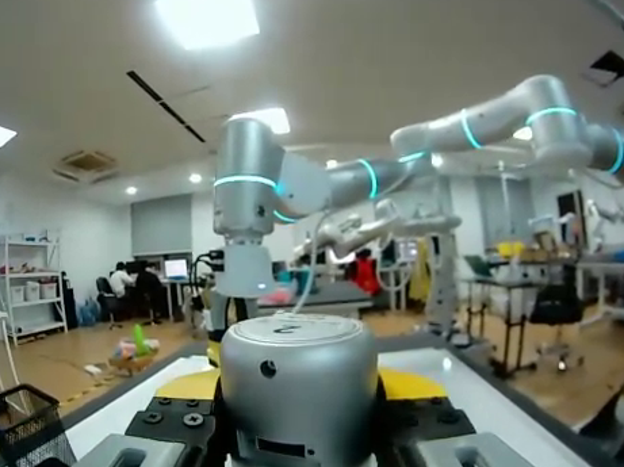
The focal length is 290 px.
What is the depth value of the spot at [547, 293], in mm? approximately 1703 mm
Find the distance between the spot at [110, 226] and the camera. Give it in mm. approximately 4816 mm
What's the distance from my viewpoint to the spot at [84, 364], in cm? approximately 205.9 cm
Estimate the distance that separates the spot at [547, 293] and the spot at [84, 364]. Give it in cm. approximately 439.9 cm
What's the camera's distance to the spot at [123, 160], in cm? approximately 352.6 cm
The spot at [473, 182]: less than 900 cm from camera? yes
